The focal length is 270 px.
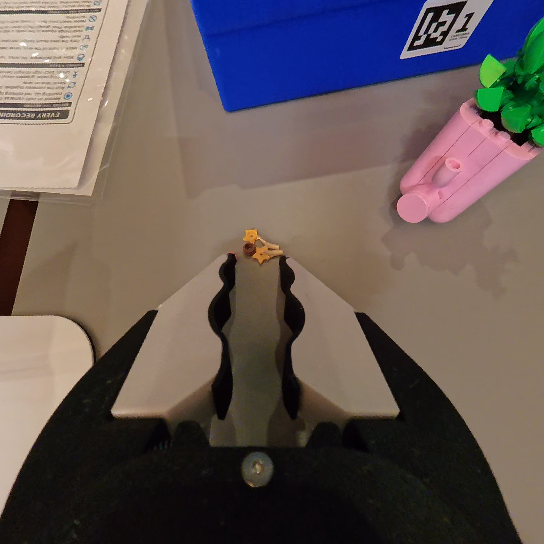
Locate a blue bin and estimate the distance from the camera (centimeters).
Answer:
[305,30], 14.9 centimeters

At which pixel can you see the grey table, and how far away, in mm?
(426, 347), 143 mm

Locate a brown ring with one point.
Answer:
(248, 249)

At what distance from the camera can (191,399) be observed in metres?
0.064

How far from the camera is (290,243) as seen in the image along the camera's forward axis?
162mm

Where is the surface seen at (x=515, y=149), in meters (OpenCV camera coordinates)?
(0.096, -0.048, 0.113)

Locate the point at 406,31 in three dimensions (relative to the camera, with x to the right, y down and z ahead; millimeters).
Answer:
(76, -135, 162)

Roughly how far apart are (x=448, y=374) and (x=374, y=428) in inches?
4.17

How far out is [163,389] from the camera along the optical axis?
0.217 ft

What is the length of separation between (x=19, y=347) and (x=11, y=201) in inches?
3.93

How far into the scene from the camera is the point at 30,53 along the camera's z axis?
211mm

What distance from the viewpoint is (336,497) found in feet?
0.147

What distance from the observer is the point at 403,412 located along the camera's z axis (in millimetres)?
63

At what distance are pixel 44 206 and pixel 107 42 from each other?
141 mm

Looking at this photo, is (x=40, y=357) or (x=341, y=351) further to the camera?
(x=40, y=357)

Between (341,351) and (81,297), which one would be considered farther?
(81,297)

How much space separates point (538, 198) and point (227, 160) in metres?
0.190

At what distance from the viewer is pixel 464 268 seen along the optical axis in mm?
155

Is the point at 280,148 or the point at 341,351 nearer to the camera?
the point at 341,351

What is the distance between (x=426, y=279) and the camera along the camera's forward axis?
15.4 centimetres

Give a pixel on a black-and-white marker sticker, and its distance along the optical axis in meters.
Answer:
(443, 23), 0.163 meters
